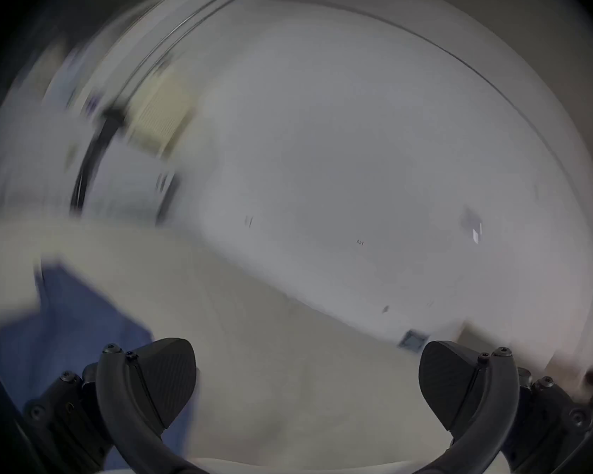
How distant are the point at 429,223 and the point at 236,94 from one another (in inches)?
64.10

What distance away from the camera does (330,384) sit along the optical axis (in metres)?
0.449

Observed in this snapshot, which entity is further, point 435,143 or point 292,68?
point 292,68

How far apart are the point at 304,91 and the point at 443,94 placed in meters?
1.096

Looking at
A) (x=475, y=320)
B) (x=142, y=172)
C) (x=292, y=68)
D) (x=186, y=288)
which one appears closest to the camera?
(x=186, y=288)

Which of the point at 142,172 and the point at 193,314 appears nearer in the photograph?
the point at 193,314

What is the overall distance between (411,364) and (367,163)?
1110mm

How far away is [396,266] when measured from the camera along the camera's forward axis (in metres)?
1.071

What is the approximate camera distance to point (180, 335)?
1.343 ft

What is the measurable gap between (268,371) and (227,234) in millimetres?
917

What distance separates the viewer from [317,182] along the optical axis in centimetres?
114.1

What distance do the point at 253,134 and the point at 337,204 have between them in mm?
724

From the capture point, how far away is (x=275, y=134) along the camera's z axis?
1180 mm

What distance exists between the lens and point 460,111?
0.998 metres

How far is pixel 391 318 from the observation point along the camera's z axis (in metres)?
1.061

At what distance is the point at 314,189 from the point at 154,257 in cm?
90.0

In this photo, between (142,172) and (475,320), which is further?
(475,320)

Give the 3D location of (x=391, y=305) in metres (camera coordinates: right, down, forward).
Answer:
(0.567, 0.413, 1.065)

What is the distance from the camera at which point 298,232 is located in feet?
3.764

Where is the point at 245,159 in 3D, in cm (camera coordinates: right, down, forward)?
(-33.2, -49.7, 120.2)

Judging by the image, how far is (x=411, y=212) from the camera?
1067 mm

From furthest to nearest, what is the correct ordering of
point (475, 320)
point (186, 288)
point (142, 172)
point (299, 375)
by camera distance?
point (475, 320) > point (142, 172) > point (186, 288) > point (299, 375)

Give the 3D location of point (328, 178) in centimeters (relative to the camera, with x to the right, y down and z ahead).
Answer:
(18.1, -34.6, 113.4)
